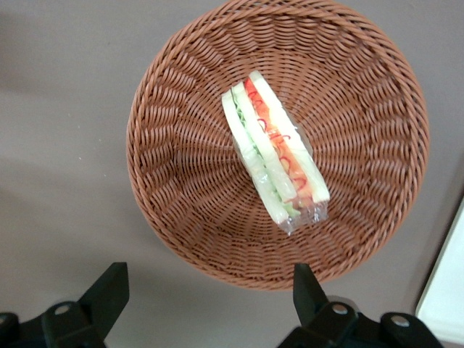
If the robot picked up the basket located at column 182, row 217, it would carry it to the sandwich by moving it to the right in the frame.
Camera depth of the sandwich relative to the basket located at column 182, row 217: closer.
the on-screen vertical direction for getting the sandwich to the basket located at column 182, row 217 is down
